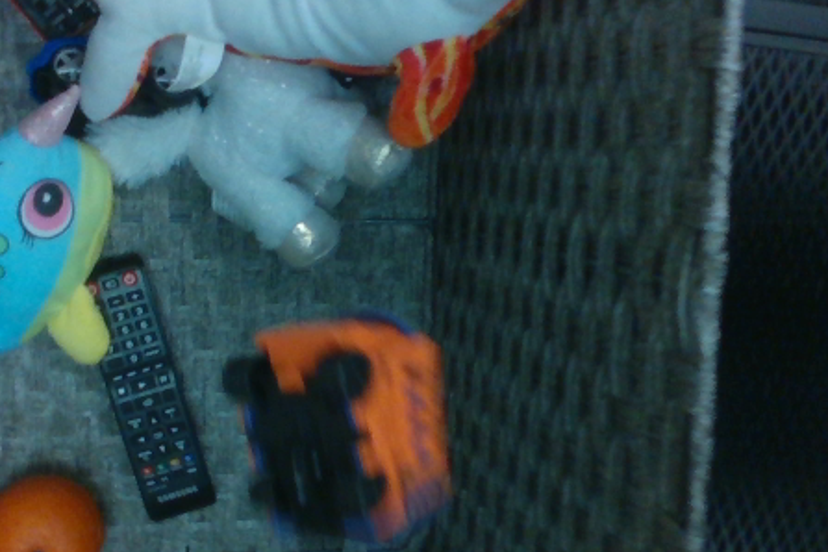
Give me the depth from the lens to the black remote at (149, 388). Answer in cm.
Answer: I'd say 65.8cm.
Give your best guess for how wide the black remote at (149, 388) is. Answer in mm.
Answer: Looks like 40mm.
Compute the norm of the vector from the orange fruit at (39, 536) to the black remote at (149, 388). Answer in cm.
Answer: My estimate is 10.2cm.
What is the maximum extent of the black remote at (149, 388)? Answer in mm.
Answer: 158mm.
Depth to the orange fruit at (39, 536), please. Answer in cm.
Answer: It's roughly 62.3cm from the lens.
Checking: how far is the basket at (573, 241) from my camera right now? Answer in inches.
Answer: Roughly 19.5in.
